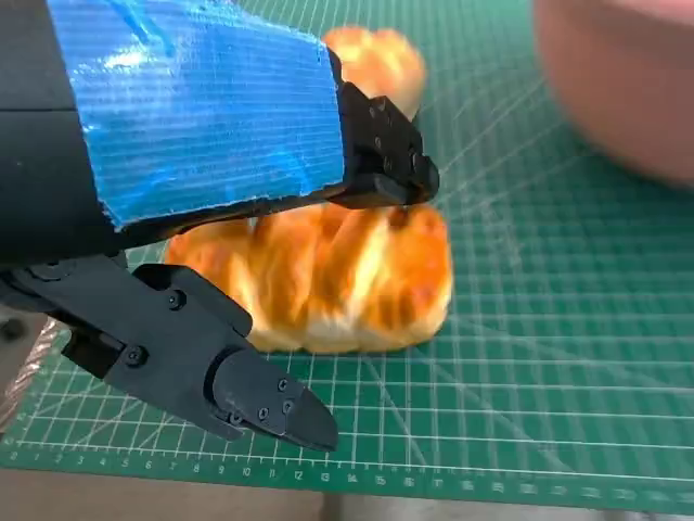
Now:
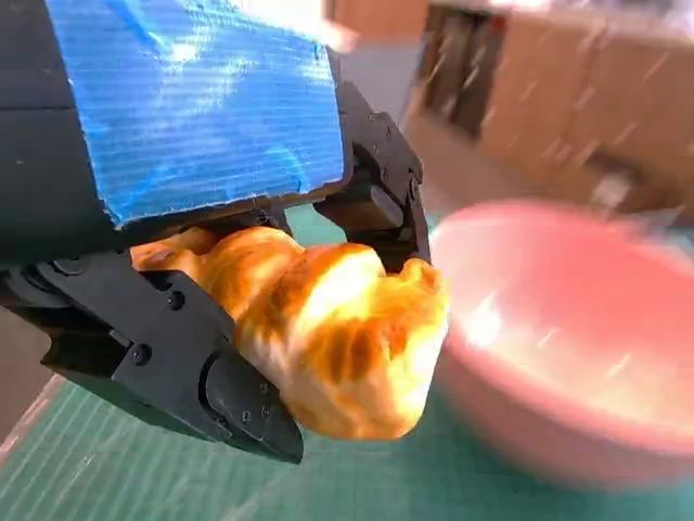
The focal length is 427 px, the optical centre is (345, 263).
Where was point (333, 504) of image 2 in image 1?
hidden
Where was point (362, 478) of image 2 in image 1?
[467, 236]
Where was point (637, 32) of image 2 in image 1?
out of view
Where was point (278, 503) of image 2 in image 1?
hidden
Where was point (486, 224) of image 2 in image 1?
out of view
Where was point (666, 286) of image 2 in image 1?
out of view
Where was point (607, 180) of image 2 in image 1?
out of view
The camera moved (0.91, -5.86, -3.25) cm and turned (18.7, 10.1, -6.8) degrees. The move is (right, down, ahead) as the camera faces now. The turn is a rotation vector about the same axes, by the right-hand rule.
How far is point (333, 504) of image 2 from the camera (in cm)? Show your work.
Match in image 1: hidden, so can't triangulate
Estimated depth ≈ 21.3 cm
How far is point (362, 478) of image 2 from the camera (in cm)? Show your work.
Match in image 1: (467, 236)
Lens distortion: small
Corrected for the turn = (467, 236) rotated by (-18.7, -10.1, 6.8) degrees = (385, 387)
Shift in y = 387 - 478 = -91 px
Pixels from centre = 387 - 263 = 124 px
Depth = (focal length × move down - pixels from centre × move ahead) / shift = (427 × (-5.86) - 124 × (-3.25)) / (-91) = (-2502.22 - (-403)) / (-91) = -2099.22 / (-91) = 23.1 cm
